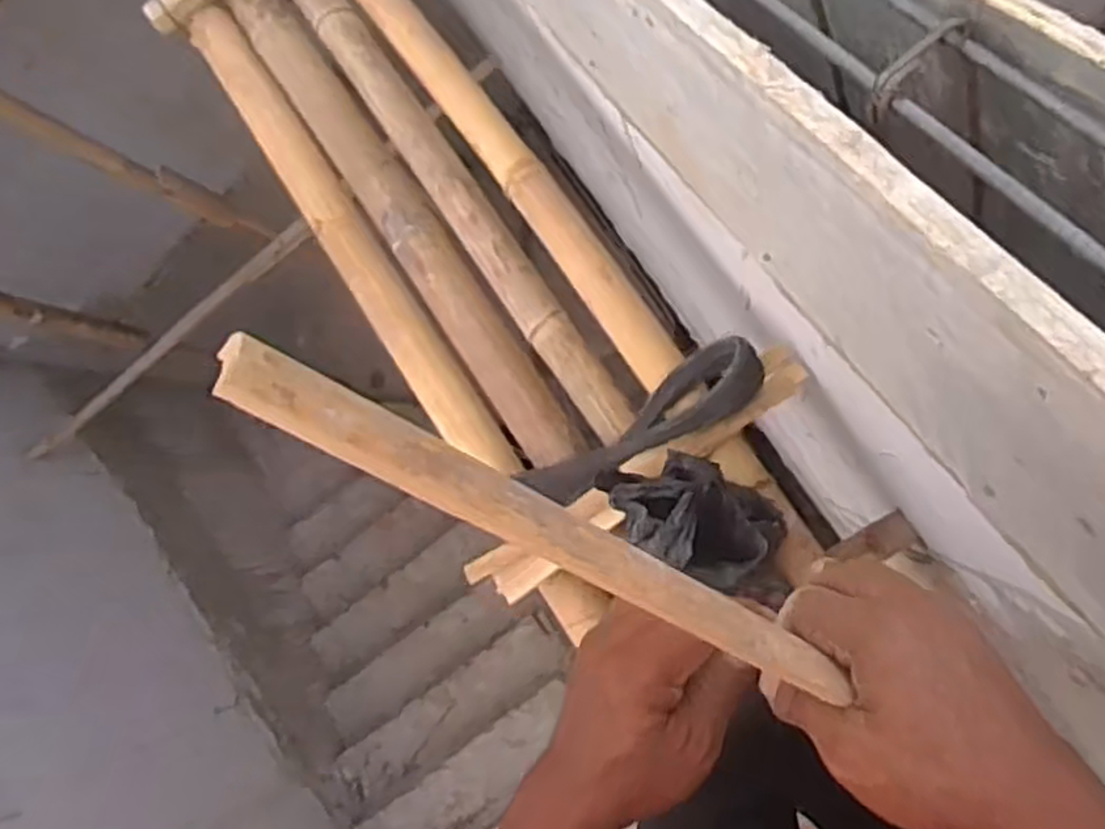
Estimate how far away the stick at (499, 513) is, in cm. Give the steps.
Endpoints: (219, 361), (843, 673)
Real size ≈ 21.9 cm
Apparent size = √((843 − 219)² + (673 − 361)²) = 698 px
Focal length ≈ 900 px
Distance from the camera = focal length × real size ÷ apparent size = 900 × 21.9 ÷ 698 = 28.2 cm
